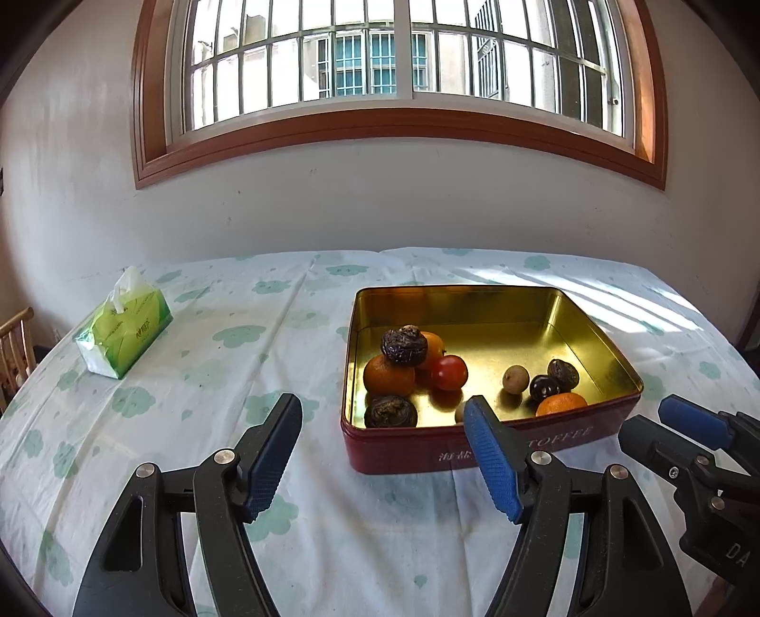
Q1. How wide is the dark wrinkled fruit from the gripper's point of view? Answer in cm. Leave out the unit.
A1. 3.5

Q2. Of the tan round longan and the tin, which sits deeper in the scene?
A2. tan round longan

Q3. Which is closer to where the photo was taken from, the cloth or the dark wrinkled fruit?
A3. dark wrinkled fruit

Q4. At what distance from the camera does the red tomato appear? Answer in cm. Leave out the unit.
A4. 23.0

